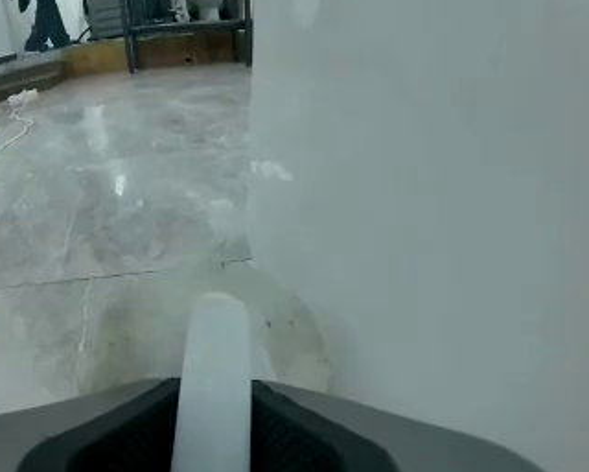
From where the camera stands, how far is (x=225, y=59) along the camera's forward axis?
92.95 inches

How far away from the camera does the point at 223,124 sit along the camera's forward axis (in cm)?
82.3

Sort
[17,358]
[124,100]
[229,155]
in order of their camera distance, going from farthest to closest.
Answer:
[124,100]
[229,155]
[17,358]

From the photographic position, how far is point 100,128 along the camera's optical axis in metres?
0.750

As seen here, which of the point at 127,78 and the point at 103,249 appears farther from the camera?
the point at 127,78

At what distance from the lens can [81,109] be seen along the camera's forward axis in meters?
0.944

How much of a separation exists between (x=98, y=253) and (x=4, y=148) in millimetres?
806

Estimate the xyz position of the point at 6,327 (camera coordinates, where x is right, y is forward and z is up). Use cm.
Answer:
(-33.8, 21.0, -11.2)

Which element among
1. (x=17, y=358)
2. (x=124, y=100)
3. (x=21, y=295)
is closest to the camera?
(x=17, y=358)

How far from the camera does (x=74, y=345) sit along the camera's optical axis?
0.745 ft

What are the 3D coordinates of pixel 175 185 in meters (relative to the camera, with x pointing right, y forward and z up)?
(-0.228, 0.509, 0.103)

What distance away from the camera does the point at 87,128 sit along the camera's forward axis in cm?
75.6

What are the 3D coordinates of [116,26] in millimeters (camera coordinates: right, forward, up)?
(-1531, 1932, 2039)

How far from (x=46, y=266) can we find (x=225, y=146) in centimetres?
50.9

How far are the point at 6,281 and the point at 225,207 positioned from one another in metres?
0.373

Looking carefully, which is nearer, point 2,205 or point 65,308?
point 65,308

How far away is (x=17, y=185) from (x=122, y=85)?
1.297m

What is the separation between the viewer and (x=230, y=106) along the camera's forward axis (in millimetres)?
1020

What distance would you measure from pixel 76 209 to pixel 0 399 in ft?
1.170

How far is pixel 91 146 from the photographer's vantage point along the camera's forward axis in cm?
63.1

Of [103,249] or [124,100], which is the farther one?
[124,100]

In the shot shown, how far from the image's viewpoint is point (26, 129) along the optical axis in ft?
2.431

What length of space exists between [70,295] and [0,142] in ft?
3.185
